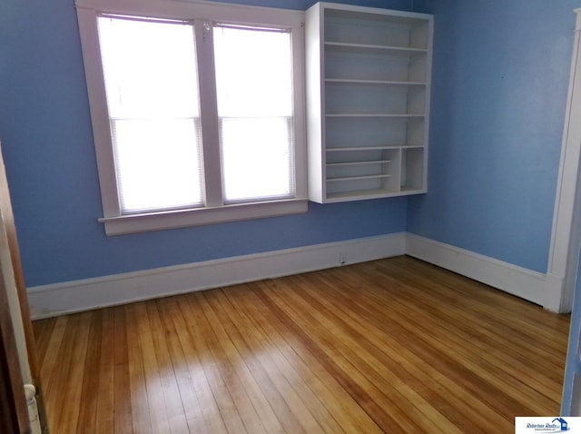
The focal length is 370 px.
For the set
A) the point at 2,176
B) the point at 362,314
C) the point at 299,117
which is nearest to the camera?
the point at 2,176

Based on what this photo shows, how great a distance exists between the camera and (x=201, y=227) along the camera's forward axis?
11.3 ft

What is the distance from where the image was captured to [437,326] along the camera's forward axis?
2730 mm

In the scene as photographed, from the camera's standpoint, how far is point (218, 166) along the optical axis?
336 centimetres

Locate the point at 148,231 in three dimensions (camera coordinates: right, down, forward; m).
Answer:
(-1.23, 0.12, 3.24)

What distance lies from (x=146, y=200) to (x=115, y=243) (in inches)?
17.7

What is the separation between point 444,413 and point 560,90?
2401mm

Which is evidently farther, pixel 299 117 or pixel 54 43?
pixel 299 117

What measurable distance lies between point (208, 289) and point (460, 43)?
3.27 m

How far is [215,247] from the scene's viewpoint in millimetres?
3527

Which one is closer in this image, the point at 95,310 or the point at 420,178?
the point at 95,310

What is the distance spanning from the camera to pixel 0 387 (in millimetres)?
513

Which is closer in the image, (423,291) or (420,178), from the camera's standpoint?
(423,291)

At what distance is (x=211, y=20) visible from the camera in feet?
10.2

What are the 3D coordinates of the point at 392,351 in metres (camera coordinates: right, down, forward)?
(0.66, 0.88, 2.42)

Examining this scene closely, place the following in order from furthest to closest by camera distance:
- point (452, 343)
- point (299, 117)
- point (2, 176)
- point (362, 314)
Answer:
point (299, 117), point (362, 314), point (452, 343), point (2, 176)

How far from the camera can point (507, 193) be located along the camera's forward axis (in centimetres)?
317

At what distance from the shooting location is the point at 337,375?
2.19 m

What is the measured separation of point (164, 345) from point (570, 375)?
2389mm

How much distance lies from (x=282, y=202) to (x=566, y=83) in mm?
2426

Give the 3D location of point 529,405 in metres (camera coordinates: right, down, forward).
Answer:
(1.22, 0.96, 1.90)

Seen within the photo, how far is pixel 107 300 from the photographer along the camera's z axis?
3.20 m

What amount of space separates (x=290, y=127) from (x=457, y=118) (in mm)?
1594
